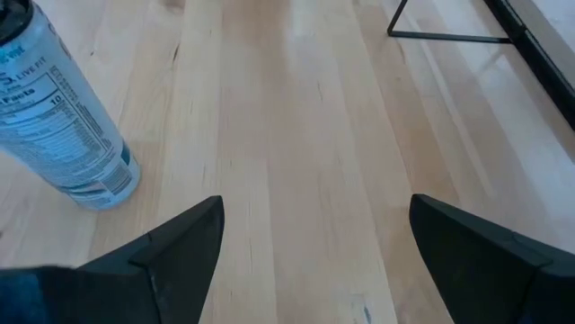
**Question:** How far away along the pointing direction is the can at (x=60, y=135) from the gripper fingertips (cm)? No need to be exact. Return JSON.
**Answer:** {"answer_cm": 6}

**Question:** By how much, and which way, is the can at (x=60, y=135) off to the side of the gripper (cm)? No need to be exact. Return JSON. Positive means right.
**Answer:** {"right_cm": -13}

